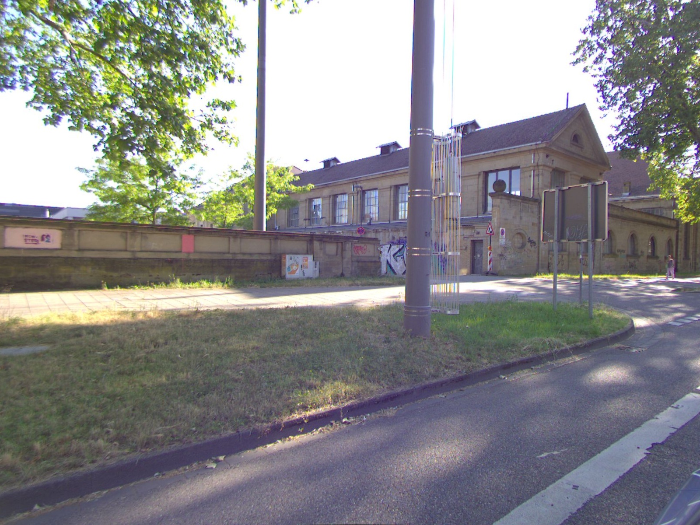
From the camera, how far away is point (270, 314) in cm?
816

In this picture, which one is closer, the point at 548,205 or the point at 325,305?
the point at 325,305

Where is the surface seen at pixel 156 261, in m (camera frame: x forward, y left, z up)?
(12.79, 5.65, 0.03)

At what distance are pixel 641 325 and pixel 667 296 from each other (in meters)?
7.13

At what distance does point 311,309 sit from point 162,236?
633 centimetres

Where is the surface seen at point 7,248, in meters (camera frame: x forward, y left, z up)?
(10.70, 8.32, 0.33)

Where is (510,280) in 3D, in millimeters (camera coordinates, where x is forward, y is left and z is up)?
(17972, -6699, -731)

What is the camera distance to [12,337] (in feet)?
19.3

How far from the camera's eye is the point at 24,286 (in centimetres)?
1087

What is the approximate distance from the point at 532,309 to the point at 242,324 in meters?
6.30

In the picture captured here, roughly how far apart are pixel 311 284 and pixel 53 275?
22.4ft

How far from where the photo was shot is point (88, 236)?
464 inches

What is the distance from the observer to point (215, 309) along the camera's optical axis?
869 centimetres

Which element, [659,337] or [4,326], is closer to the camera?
[4,326]

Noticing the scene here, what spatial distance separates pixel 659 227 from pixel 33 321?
48277 mm

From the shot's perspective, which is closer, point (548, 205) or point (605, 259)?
point (548, 205)

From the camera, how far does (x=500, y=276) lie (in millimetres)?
20792

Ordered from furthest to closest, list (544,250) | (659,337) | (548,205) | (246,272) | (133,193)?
(544,250), (133,193), (246,272), (548,205), (659,337)

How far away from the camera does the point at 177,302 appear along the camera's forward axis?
9.45 m

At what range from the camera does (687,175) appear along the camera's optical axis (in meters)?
35.4

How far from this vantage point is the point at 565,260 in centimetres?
2850

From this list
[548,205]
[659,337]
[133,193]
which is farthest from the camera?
[133,193]

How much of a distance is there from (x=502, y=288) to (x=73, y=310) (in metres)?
12.4
